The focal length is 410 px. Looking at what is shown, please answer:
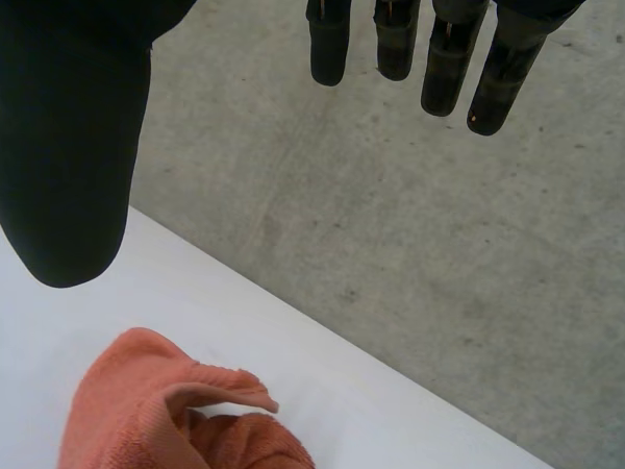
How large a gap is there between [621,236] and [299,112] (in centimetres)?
52.8

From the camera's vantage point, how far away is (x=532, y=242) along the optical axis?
620 millimetres

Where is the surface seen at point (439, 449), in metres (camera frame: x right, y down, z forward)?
(0.165, 0.280, 0.535)

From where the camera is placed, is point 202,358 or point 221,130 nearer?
point 202,358

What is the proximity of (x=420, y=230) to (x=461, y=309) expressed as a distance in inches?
5.59

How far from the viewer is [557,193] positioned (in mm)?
603

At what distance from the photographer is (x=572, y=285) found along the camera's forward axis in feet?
2.006

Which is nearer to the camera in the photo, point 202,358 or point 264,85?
point 202,358

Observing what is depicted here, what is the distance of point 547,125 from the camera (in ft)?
1.961

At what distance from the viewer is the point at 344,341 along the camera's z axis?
0.707 metres

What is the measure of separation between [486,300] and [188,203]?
21.82 inches

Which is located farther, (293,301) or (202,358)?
(293,301)

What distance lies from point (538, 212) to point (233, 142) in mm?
517

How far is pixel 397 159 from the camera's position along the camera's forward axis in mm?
664

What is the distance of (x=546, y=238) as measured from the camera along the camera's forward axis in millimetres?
615

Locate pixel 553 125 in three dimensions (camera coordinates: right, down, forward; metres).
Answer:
(0.355, -0.160, 0.595)

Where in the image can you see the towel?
(161,418)

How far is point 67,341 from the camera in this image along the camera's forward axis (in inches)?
16.23
